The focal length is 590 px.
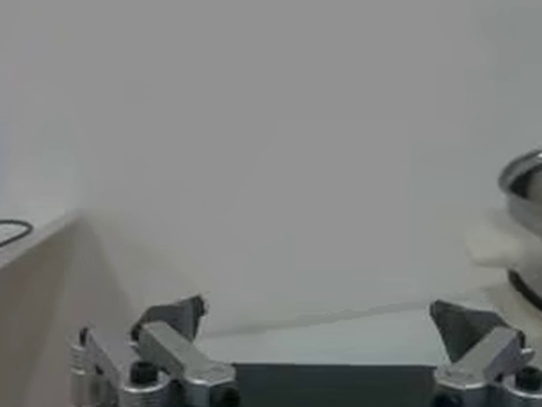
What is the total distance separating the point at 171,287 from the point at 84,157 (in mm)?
207

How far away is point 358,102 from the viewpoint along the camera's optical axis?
0.71m

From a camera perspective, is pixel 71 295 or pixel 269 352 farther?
pixel 71 295

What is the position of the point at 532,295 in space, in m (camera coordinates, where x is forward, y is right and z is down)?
(0.390, 0.177, 0.062)

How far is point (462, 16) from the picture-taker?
26.55 inches

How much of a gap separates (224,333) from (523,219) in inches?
19.73

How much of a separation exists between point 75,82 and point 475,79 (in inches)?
19.81

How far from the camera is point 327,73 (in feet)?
2.33

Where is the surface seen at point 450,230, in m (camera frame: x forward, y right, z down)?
(0.732, 0.227, 0.033)

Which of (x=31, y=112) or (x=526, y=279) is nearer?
(x=526, y=279)

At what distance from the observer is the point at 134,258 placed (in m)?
0.80

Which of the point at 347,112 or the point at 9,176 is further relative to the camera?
the point at 9,176

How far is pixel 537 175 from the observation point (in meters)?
0.48

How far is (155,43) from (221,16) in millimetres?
90

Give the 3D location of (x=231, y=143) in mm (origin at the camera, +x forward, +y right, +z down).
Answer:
(745, -49, -78)

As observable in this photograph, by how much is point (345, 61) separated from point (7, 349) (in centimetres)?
61.6

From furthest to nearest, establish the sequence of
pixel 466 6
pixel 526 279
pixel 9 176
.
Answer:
1. pixel 9 176
2. pixel 466 6
3. pixel 526 279

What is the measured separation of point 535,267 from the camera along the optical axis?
1.214 ft

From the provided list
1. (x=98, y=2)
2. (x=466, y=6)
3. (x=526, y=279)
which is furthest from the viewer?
(x=98, y=2)

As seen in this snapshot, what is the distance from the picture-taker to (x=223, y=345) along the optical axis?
2.512 ft

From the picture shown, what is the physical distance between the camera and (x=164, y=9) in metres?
0.72

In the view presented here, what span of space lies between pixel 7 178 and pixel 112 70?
209 mm

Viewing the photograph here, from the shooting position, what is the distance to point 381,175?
729 millimetres
